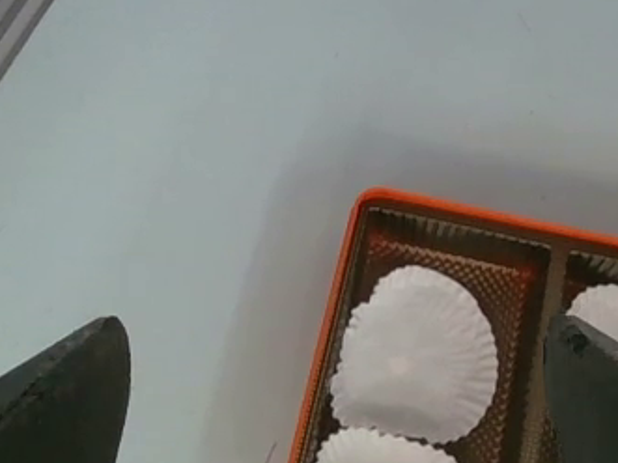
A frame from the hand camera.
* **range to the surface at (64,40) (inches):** 20.0
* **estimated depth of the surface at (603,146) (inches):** 18.5
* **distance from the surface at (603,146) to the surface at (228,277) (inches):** 9.2
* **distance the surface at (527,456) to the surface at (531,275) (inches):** 4.0
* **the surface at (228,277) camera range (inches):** 17.7
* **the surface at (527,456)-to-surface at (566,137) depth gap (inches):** 4.1
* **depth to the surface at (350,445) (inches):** 15.7
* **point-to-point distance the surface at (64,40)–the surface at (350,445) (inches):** 12.0
